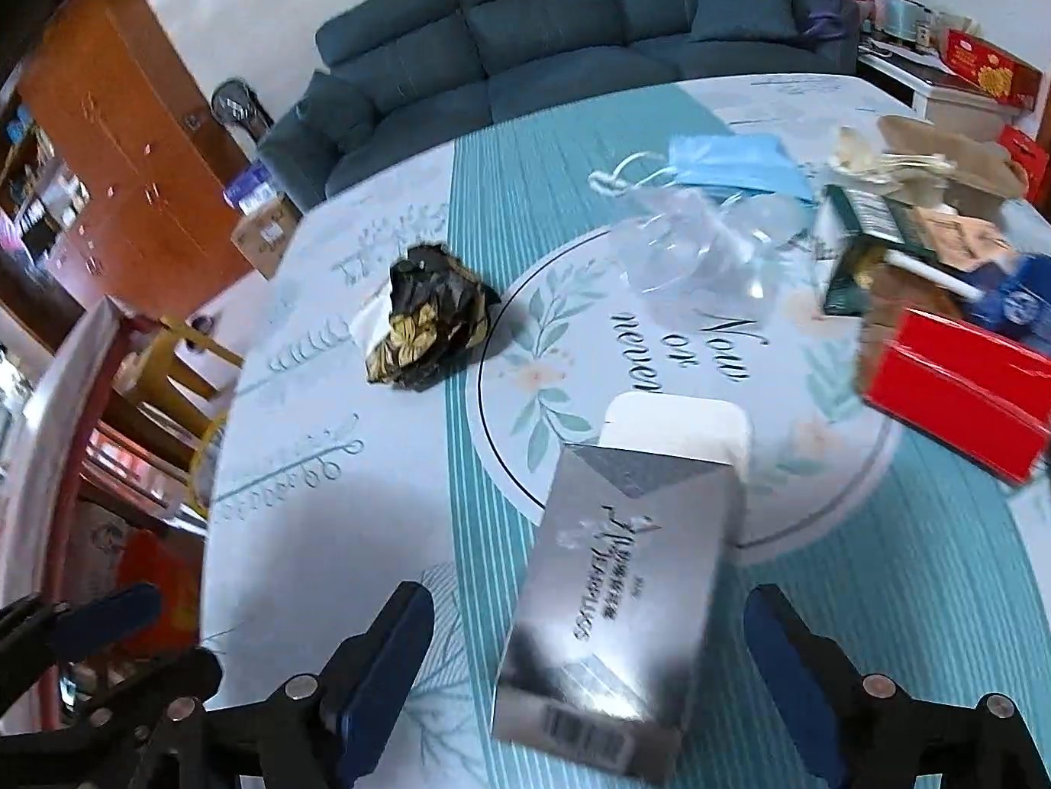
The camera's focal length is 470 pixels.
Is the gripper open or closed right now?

The gripper is open.

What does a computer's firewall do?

A firewall monitors network traffic and blocks connections that its rules do not allow.

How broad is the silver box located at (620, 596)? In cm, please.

6 cm

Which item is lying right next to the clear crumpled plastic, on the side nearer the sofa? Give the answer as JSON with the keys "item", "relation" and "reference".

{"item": "light blue face mask", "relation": "next to", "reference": "clear crumpled plastic"}

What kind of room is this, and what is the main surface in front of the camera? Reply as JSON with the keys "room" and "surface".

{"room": "living room", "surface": "table with a white and teal leaf-patterned cover"}

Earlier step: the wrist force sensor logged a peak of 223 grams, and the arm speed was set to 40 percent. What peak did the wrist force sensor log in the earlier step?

223 grams

